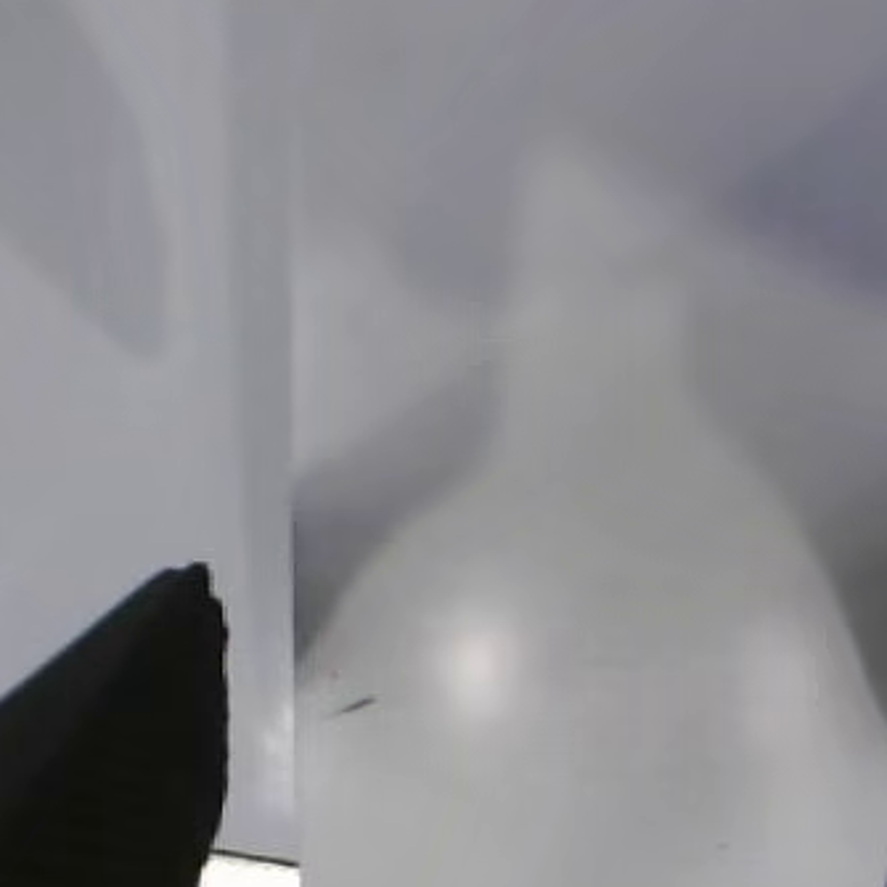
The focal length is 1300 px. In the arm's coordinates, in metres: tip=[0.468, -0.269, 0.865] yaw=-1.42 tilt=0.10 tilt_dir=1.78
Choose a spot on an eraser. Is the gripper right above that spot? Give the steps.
Eraser: at (642, 499)
Where the gripper would land: (575, 587)
Offset right in the picture ≈ 0.006 m
Offset up in the picture ≈ 0.009 m
Picture right, in the arm's axes = (cos(yaw), sin(yaw)) = (cos(-1.42), sin(-1.42)) = (0.150, -0.989)
Picture up, in the arm's axes = (-sin(yaw), cos(yaw)) = (0.989, 0.150)
Move = offset right × picture right + offset up × picture up = 0.006 × (0.150, -0.989) + 0.009 × (0.989, 0.150) = (0.010, -0.005) m
New position = tip + move = (0.468, -0.269) + (0.010, -0.005) = (0.478, -0.274) m
Length of the move = √(0.010² + (-0.005)²) = 0.011 m
Lined up (within 0.02 m)? 0.011 < 0.02, so yes
